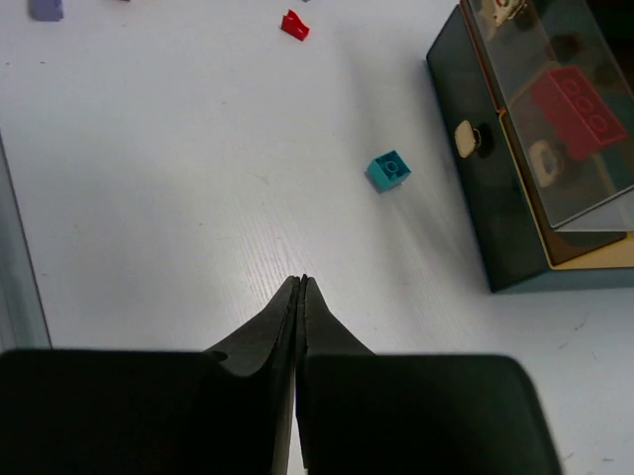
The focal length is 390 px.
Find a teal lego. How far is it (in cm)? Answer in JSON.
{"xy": [388, 170], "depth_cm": 40.5}
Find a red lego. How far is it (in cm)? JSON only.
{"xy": [293, 27], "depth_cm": 46.8}
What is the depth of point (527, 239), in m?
0.35
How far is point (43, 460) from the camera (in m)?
0.03
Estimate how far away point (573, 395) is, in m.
0.38
